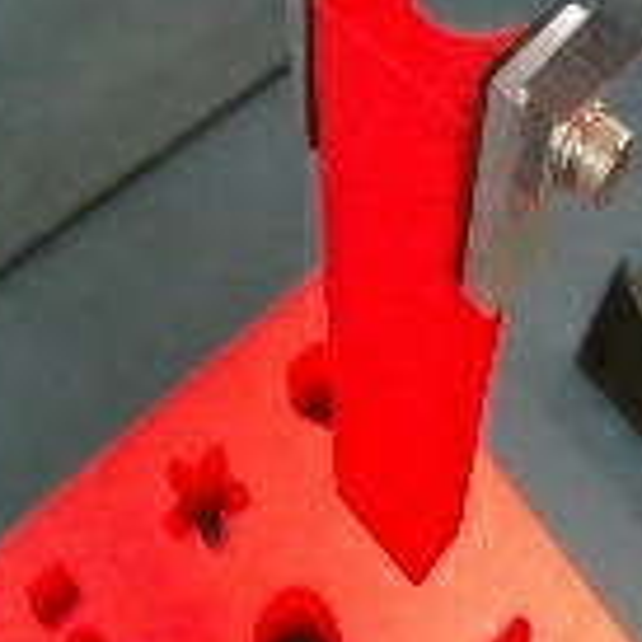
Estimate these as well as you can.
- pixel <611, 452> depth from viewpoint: 15.7 inches
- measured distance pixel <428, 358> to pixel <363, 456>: 2.2 inches
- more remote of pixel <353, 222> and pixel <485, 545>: pixel <485, 545>
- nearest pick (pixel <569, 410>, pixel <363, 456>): pixel <363, 456>
